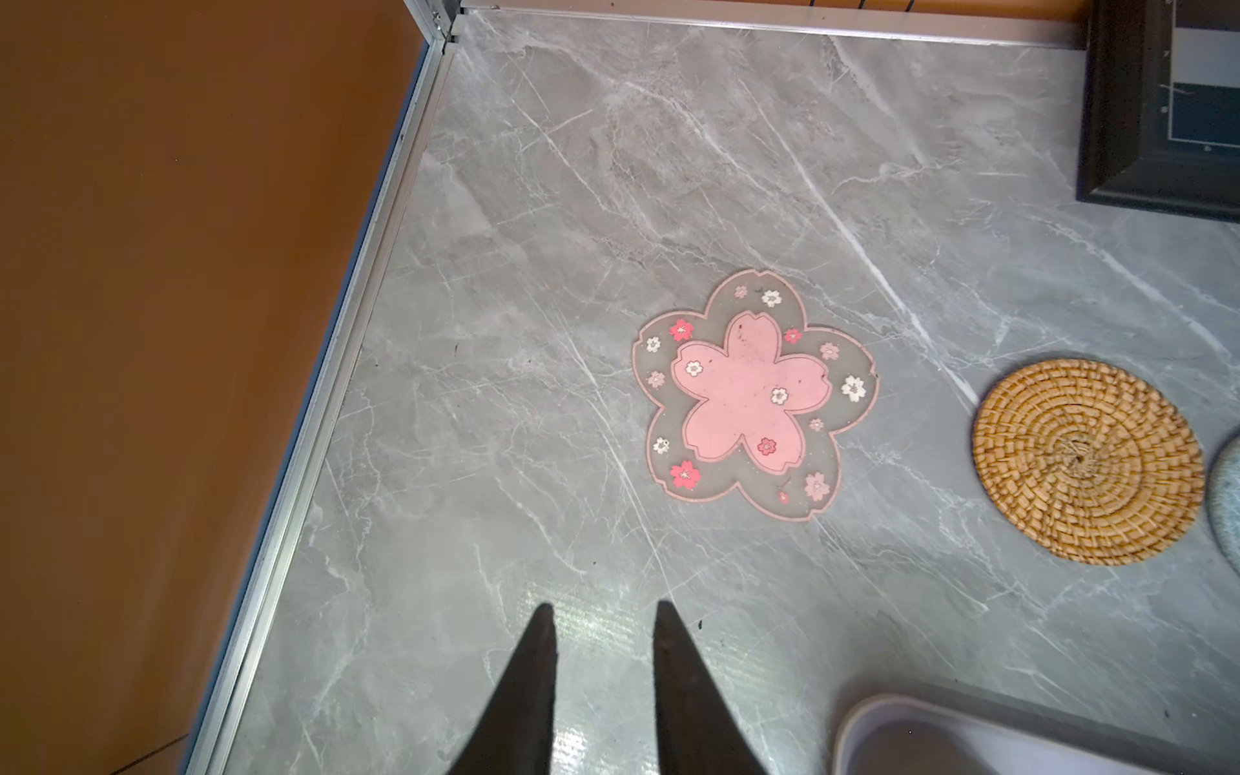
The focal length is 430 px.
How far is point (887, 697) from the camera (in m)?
0.23
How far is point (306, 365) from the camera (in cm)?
37.9
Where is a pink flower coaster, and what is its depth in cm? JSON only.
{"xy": [759, 383], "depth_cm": 28.5}
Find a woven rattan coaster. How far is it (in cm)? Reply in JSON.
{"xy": [1087, 453], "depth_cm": 24.7}
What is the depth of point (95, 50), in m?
0.22
